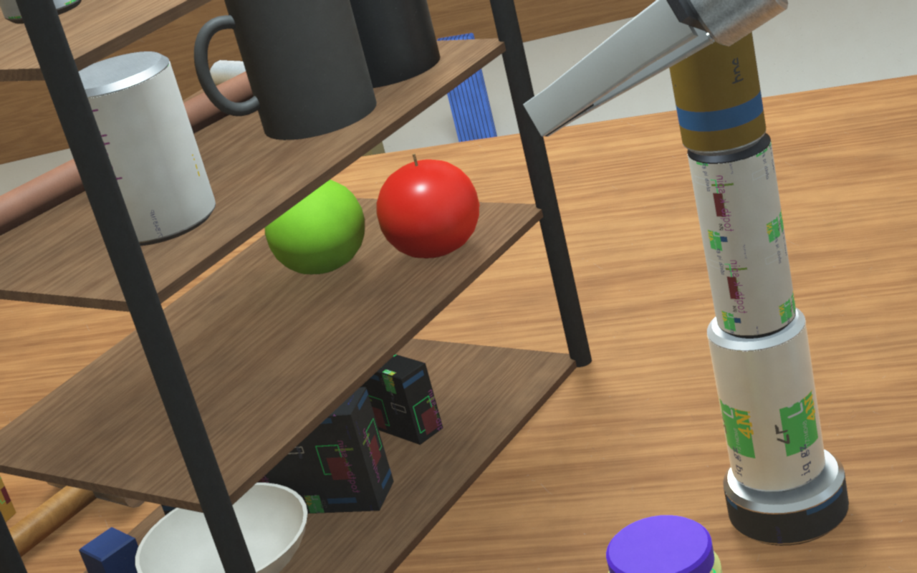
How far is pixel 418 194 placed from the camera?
46.15 inches

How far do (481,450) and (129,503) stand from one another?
0.310 m

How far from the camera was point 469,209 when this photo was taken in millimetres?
1187

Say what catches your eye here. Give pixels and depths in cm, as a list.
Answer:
- cube (110,553): 115.0 cm

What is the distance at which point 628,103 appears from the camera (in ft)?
13.004

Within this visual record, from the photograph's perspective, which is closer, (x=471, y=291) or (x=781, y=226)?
(x=781, y=226)

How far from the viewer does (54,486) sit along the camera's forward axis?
134.2 centimetres

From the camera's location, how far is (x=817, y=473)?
1.031 m

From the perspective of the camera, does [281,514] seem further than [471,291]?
No

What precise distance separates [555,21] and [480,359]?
3418 millimetres

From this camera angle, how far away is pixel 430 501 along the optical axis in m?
1.173

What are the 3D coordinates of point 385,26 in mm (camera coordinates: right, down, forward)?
(-56, -200, 1142)

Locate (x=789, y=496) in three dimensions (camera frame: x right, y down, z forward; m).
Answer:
(0.229, 0.145, 1.025)

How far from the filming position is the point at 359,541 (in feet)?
3.758

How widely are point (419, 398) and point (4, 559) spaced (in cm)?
35.1

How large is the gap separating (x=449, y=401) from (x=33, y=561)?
37.6cm

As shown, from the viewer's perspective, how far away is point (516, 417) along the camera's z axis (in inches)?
49.47

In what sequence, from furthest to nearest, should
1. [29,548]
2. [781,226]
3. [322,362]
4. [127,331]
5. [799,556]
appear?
[127,331]
[29,548]
[322,362]
[799,556]
[781,226]
